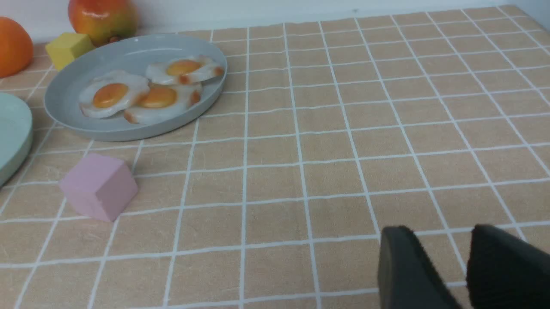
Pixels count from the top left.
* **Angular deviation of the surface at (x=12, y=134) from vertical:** 81 deg
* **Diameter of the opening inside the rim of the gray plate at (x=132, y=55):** 0.175 m
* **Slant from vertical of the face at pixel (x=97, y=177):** 89 deg
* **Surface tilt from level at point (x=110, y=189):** 88 deg
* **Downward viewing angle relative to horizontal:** 43 deg
